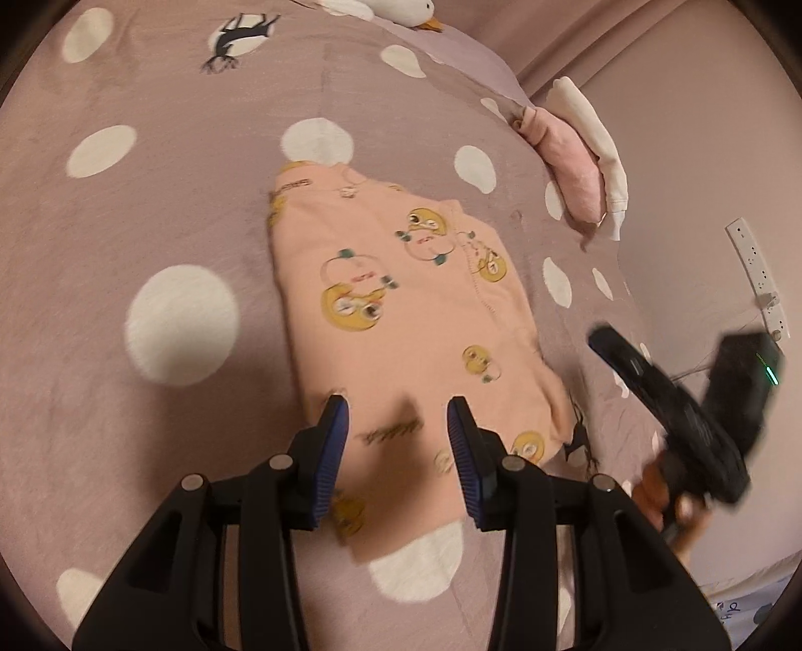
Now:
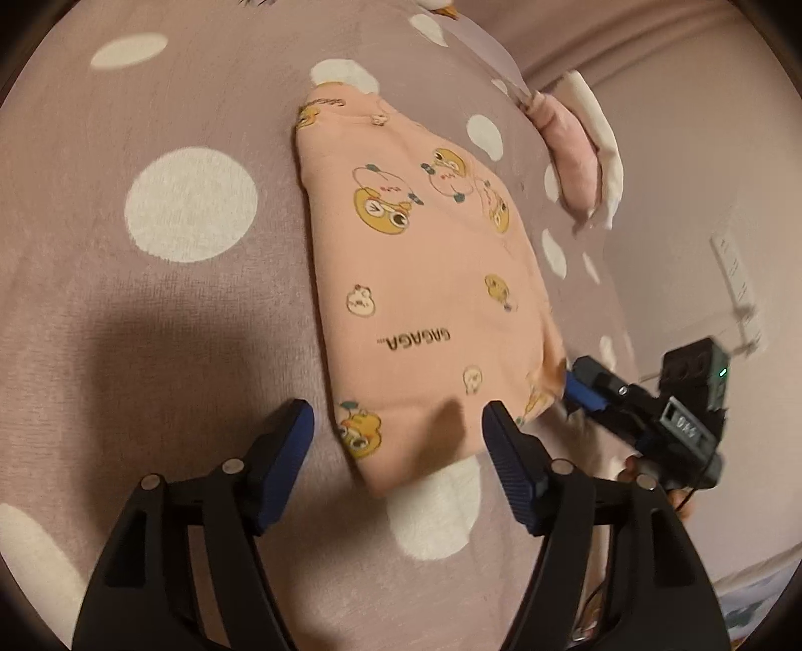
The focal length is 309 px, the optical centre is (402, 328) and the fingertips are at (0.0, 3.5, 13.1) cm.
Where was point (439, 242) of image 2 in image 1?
[413, 325]
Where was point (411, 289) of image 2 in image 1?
[383, 384]
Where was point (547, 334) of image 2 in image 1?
[539, 386]
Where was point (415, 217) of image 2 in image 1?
[388, 303]
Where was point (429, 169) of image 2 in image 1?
[405, 236]
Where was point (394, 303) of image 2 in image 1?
[368, 400]
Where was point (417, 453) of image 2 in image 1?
[398, 524]
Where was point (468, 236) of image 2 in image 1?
[446, 309]
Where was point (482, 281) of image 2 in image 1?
[460, 357]
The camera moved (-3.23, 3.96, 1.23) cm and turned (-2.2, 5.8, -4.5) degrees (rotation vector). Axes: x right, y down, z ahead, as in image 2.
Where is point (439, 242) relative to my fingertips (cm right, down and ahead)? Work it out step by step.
In image 1: (413, 325)
Lens distortion: small
Corrected for the turn = (413, 325) rotated by (2.2, -5.8, 4.5) degrees = (382, 313)
Disparity in y = 313 - 242 = 71 px
Pixels from centre = 313 - 328 = -15 px
Depth = (focal length × move down - pixels from centre × move ahead) / disparity = (309 × 3.96 - (-15) × 1.23) / 71 = (1223.64 - (-18.45)) / 71 = 1242.09 / 71 = 17.5 cm
Right of the camera ≈ 2.2 cm
Down from the camera ≈ -5.0 cm
From the fingertips = (right, down, depth) - fingertips = (2.2, -5.0, 17.5) - (0.0, 3.5, 13.1) = (2.2, -8.5, 4.4) cm
Would the fingertips close on that exact spot? no
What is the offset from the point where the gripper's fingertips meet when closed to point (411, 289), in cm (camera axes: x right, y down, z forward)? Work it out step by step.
In image 1: (383, 384)
Lens distortion: small
Corrected for the turn = (383, 384) rotated by (2.2, -5.8, 4.5) degrees = (348, 370)
Disparity in y = 370 - 289 = 81 px
Pixels from centre = 370 - 328 = 42 px
Depth = (focal length × move down - pixels from centre × move ahead) / disparity = (309 × 3.96 - 42 × 1.23) / 81 = (1223.64 - 51.66) / 81 = 1171.98 / 81 = 14.5 cm
Right of the camera = (x - centre x) × depth / focal length = (411 - 402) × 14.5 / 309 = 0.4 cm
Down from the camera = (y - centre y) × depth / focal length = (289 - 328) × 14.5 / 309 = -1.8 cm
From the fingertips = (right, down, depth) - fingertips = (0.4, -1.8, 14.5) - (0.0, 3.5, 13.1) = (0.4, -5.3, 1.4) cm
Would the fingertips close on that exact spot? no
